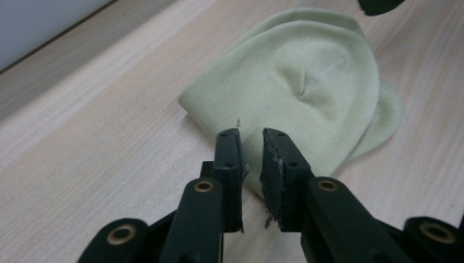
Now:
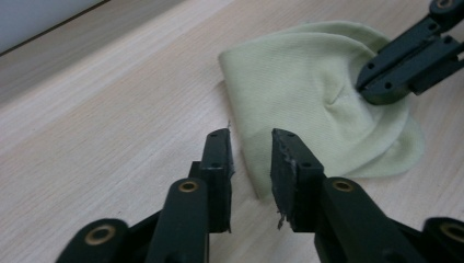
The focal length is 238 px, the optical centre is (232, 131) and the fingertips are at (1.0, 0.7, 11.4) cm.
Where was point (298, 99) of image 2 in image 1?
[271, 105]
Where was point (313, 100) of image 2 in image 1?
[285, 99]
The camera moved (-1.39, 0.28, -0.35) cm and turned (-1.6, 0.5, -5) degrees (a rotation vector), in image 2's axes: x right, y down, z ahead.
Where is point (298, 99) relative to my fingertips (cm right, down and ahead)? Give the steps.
Match in image 1: (271, 105)
Lens distortion: small
Without the rotation = (271, 105) rotated by (1.6, -0.5, 5) degrees = (271, 102)
Parallax in x = 271 − 298 = -27 px
Pixels from centre = 271 − 232 = 39 px
Depth = (focal length × move right − pixels from centre × move ahead) ÷ parallax = (238 × (-1.39) − 39 × (-0.35)) ÷ (-27) = (-330.82 − (-13.65)) ÷ (-27) = -317.17 ÷ (-27) = 11.7 cm
Right of the camera = (x − centre x) × depth ÷ focal length = (298 − 232) × 11.7 ÷ 238 = 3.2 cm
Down from the camera = (y − centre y) × depth ÷ focal length = (99 − 131) × 11.7 ÷ 238 = -1.6 cm
From the fingertips = (right, down, depth) − fingertips = (3.2, -1.6, 11.7) − (1.0, 0.7, 11.4) = (2.2, -2.3, 0.3) cm
Would closing now pinch that exact spot? no
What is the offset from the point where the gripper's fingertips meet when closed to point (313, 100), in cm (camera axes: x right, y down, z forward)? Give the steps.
Match in image 1: (285, 99)
Lens distortion: small
Without the rotation = (285, 99) rotated by (1.6, -0.5, 5) degrees = (286, 97)
Parallax in x = 286 − 313 = -27 px
Pixels from centre = 286 − 232 = 54 px
Depth = (focal length × move right − pixels from centre × move ahead) ÷ parallax = (238 × (-1.39) − 54 × (-0.35)) ÷ (-27) = (-330.82 − (-18.9)) ÷ (-27) = -311.92 ÷ (-27) = 11.6 cm
Right of the camera = (x − centre x) × depth ÷ focal length = (313 − 232) × 11.6 ÷ 238 = 3.9 cm
Down from the camera = (y − centre y) × depth ÷ focal length = (100 − 131) × 11.6 ÷ 238 = -1.5 cm
From the fingertips = (right, down, depth) − fingertips = (3.9, -1.5, 11.6) − (1.0, 0.7, 11.4) = (2.9, -2.2, 0.2) cm
Would closing now pinch that exact spot? no
